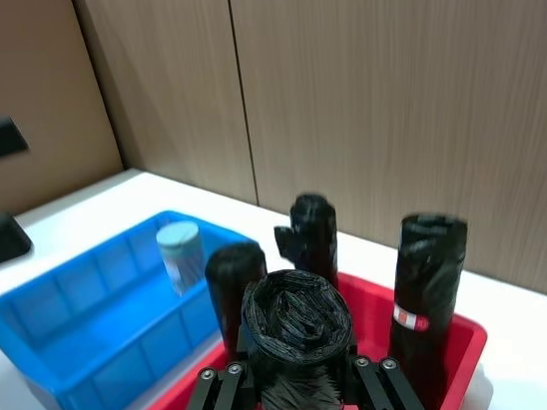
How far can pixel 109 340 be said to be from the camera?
441mm

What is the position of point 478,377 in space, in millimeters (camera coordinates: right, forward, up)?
(186, 345, -157)

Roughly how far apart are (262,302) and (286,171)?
470 mm

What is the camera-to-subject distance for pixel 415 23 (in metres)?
0.39

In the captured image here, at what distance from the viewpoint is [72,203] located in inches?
30.33

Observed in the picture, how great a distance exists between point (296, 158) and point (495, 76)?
0.917ft

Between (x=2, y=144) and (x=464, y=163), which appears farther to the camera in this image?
(x=464, y=163)

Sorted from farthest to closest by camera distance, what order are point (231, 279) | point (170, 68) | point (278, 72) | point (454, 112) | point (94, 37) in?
1. point (94, 37)
2. point (170, 68)
3. point (278, 72)
4. point (454, 112)
5. point (231, 279)

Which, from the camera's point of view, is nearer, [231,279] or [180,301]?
[231,279]

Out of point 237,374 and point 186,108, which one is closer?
point 237,374

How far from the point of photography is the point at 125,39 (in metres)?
0.71

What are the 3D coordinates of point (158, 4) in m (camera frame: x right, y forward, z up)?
(-0.179, 0.618, 0.312)

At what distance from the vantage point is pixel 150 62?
2.280 feet

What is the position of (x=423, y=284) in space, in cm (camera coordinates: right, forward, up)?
(10.6, 27.1, -5.6)

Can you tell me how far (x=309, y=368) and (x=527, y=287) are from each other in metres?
0.42

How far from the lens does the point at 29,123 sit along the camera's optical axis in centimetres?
73.2

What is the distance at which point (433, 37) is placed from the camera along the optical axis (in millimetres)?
388

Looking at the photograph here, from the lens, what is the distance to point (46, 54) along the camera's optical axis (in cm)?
73.0

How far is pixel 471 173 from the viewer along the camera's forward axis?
42.2 cm

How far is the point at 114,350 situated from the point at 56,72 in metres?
0.62

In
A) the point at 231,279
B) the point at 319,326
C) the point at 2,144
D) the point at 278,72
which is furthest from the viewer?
the point at 278,72

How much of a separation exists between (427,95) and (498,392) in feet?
0.97
